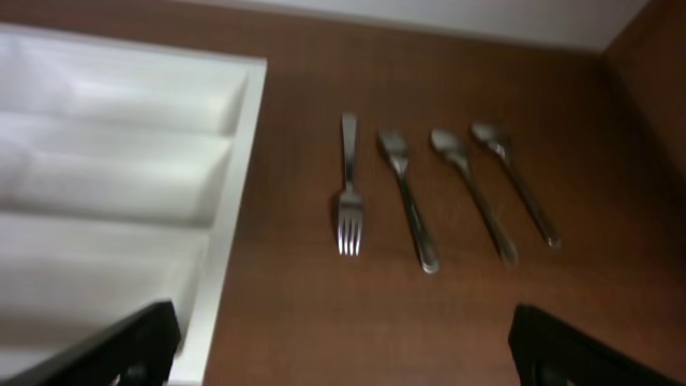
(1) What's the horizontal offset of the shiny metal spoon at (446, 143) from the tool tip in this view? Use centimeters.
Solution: right: 13.5
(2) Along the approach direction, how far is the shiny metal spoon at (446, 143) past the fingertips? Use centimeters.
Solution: 36.4
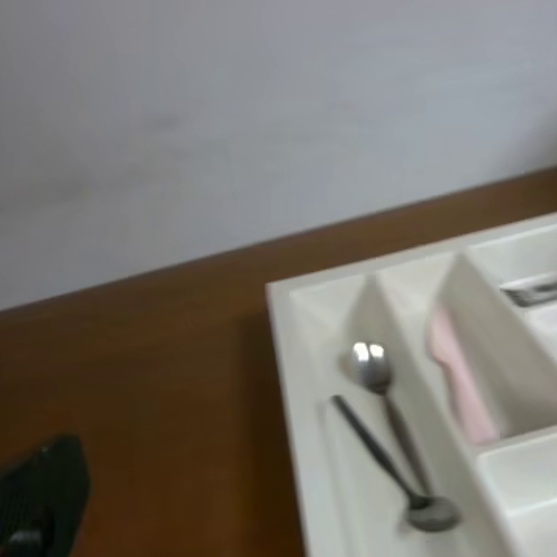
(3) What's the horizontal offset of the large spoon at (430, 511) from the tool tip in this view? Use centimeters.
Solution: right: 6.0
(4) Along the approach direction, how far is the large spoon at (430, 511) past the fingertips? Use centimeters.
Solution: 13.1
